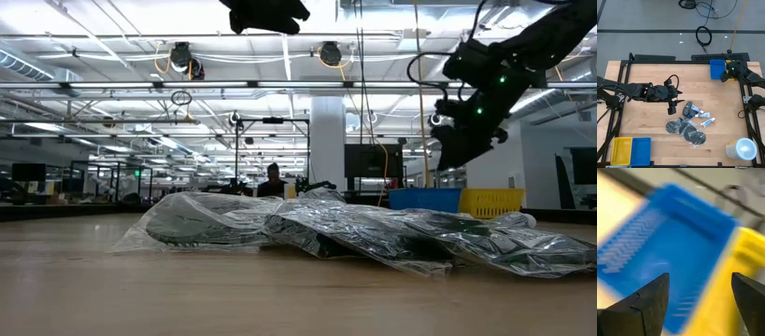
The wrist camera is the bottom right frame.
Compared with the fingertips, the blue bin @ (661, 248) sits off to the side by 5 centimetres to the left.
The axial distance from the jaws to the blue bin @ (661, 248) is 12 centimetres.
